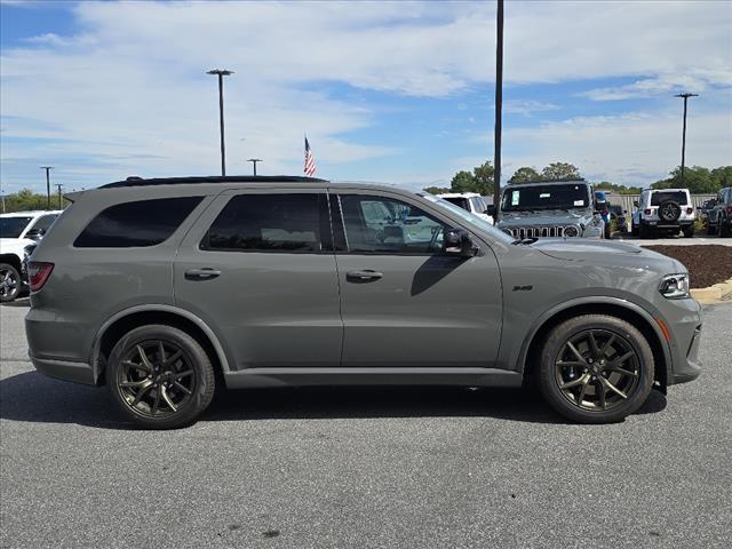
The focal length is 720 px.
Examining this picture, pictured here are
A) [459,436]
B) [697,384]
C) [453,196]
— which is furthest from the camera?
[453,196]

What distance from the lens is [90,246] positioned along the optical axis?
17.1ft

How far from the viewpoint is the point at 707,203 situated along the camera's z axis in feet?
99.4

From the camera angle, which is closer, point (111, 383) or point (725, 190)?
point (111, 383)

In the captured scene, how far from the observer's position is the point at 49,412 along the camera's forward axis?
5.75 m

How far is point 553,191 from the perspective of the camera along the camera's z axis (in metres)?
13.7

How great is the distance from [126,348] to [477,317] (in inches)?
97.8

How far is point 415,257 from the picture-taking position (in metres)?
4.94

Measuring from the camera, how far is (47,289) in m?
5.18

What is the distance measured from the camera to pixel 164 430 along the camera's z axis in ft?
17.0

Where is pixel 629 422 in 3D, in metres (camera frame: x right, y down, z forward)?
(1.83, 1.03, 4.96)

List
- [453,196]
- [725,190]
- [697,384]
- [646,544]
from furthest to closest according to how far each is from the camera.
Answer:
[725,190]
[453,196]
[697,384]
[646,544]

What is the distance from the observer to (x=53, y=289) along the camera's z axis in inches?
203

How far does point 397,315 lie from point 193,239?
5.11 feet

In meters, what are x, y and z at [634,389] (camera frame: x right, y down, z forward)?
(1.82, 0.78, 4.85)

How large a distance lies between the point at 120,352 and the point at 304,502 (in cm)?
202

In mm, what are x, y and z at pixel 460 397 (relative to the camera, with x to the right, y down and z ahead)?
(753, 982, 5715)

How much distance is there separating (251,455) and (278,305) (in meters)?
1.03

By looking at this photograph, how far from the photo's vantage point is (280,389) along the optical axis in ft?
20.4

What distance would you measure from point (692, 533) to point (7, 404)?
5.27 meters

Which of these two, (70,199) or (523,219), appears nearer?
(70,199)

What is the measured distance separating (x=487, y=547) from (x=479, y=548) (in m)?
0.04
